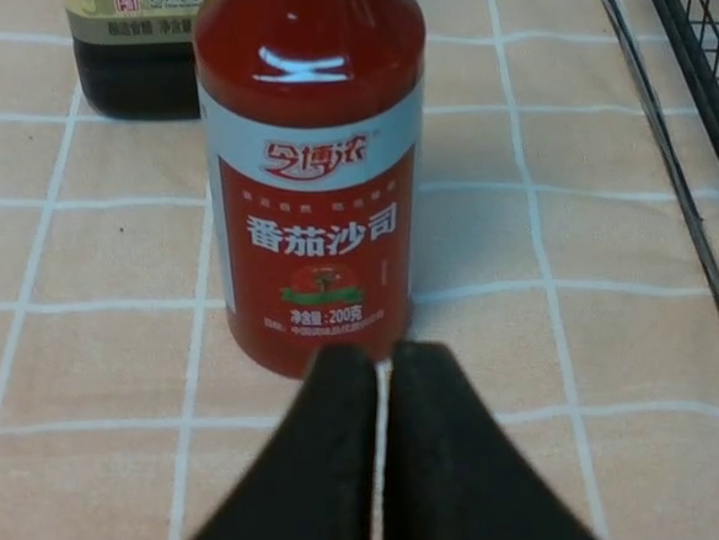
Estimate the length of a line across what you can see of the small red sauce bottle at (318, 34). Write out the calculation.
True size ≈ 4.6 cm
Edges: (194, 34), (424, 34)
Size in the image = 424 − 194 = 230 px
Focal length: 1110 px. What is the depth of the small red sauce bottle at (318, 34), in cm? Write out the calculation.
Distance = focal length × true size / size in the image = 1110 × 4.6 / 230 = 22.2 cm
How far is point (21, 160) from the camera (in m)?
0.34
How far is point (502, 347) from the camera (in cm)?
28.8
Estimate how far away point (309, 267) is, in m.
0.24
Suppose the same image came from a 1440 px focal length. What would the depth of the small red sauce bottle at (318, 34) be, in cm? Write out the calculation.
Distance = focal length × true size / size in the image = 1440 × 4.6 / 230 = 28.8 cm
